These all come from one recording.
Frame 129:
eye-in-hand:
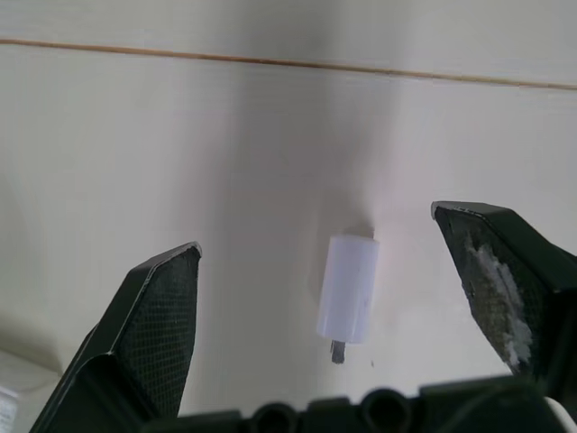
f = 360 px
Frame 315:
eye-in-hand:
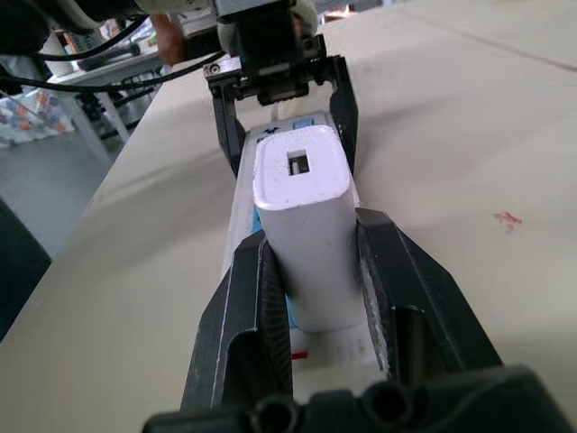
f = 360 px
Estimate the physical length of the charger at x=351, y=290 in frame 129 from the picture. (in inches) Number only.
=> 2.6
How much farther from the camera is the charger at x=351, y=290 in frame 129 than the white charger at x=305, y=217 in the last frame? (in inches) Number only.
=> 4.2
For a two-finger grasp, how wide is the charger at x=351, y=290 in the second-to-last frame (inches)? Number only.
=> 1.0
